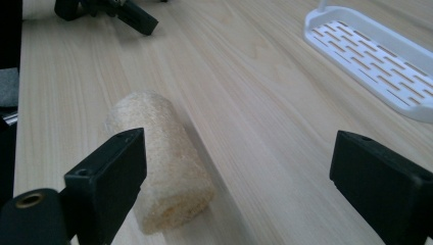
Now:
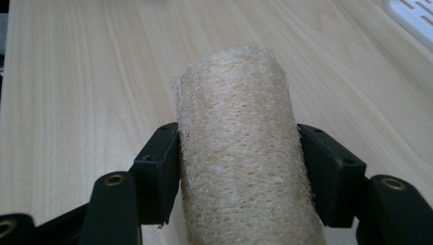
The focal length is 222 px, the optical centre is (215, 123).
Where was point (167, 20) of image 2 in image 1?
[141, 63]
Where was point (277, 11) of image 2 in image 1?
[224, 47]
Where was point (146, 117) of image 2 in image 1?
hidden
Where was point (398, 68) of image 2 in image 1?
[312, 80]
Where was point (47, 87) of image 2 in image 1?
[51, 120]
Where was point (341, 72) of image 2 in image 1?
[270, 87]
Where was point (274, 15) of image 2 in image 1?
[221, 51]
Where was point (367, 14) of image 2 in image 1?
[290, 43]
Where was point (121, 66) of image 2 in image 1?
[106, 100]
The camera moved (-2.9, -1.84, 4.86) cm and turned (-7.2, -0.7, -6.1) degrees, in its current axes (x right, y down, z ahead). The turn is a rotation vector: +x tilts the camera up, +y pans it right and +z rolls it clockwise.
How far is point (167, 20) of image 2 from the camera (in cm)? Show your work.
Same point in image 1: (141, 63)
Lens distortion: small
Without the rotation = (141, 63) rotated by (7.2, 0.7, 6.1) degrees = (149, 24)
Disparity in x = 149 - 167 = -18 px
Pixels from centre = 149 - 215 = -66 px
Depth = (focal length * move right - pixels from centre * move ahead) / disparity = (222 * (-2.9) - (-66) * 4.86) / (-18) = (-643.8 - (-320.76)) / (-18) = -323.04 / (-18) = 17.9 cm
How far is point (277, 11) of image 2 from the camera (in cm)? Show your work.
Same point in image 1: (224, 47)
Lens distortion: small
Without the rotation = (224, 47) rotated by (7.2, 0.7, 6.1) degrees = (237, 16)
Disparity in x = 237 - 277 = -40 px
Pixels from centre = 237 - 215 = 22 px
Depth = (focal length * move right - pixels from centre * move ahead) / disparity = (222 * (-2.9) - 22 * 4.86) / (-40) = (-643.8 - 106.92) / (-40) = -750.72 / (-40) = 18.8 cm
